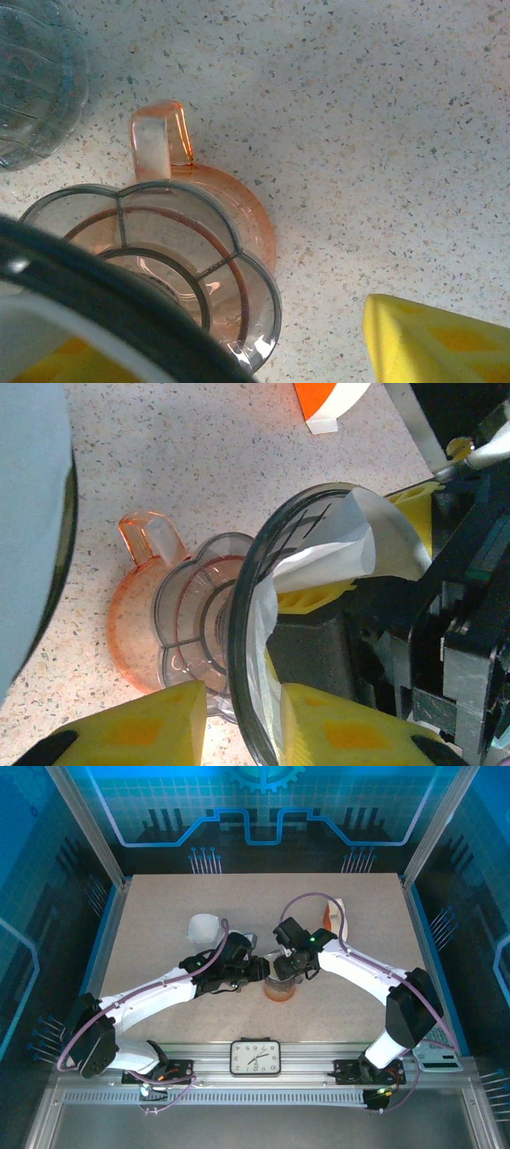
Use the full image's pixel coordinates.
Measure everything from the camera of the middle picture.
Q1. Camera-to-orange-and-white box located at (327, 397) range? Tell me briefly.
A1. The orange-and-white box located at (327, 397) sits about 31.8 centimetres away.

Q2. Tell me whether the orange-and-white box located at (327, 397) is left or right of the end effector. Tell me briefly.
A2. From what I can see, right.

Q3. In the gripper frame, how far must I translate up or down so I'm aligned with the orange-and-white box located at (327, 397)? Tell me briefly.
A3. Just 8.5 centimetres up.

